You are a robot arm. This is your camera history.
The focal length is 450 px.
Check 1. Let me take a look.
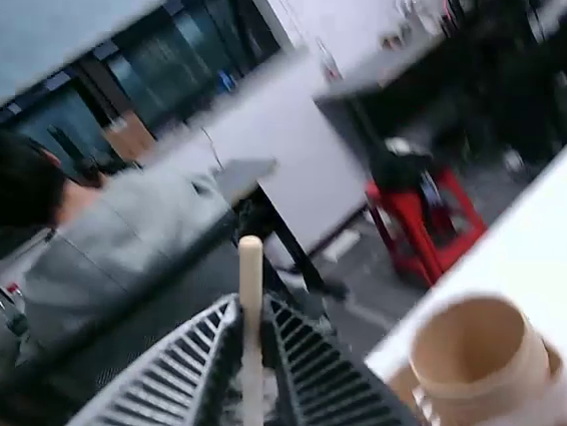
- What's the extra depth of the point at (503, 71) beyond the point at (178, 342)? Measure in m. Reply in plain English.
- It's 1.80m farther away.
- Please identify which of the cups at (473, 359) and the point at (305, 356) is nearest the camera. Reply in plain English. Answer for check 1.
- The point at (305, 356), I think.
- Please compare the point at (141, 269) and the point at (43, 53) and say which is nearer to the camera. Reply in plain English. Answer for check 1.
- That would be the point at (141, 269).
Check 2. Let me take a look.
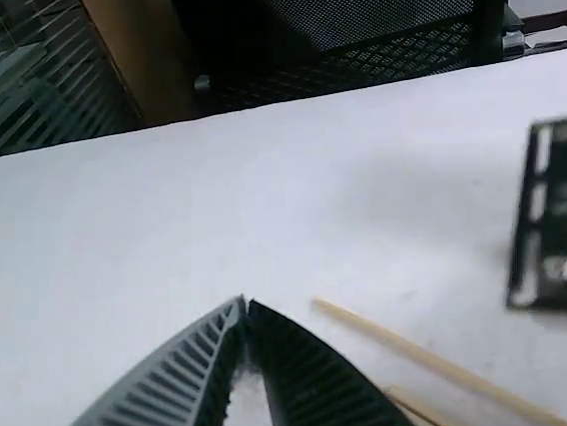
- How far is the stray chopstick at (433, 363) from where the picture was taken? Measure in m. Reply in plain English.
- It's about 0.22m away.
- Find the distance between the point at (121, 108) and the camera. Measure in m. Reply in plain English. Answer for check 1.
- Somewhere near 2.24m.
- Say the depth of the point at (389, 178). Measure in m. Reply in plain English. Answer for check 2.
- That's 0.34m.
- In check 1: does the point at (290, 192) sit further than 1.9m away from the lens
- Yes
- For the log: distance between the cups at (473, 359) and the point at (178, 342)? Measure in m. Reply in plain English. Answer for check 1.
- That's roughly 0.27m.
